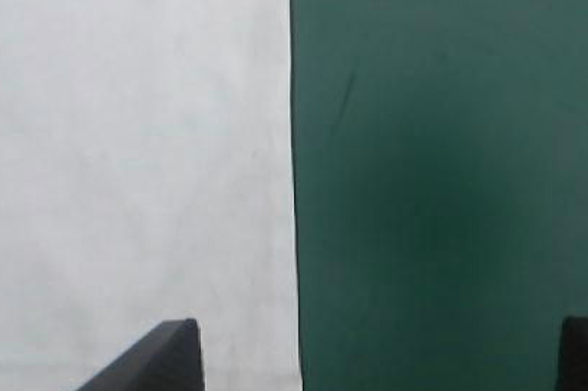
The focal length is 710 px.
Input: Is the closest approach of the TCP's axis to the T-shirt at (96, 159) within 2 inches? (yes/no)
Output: no
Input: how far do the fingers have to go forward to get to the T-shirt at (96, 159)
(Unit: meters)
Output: 0.158 meters from the fingertips.
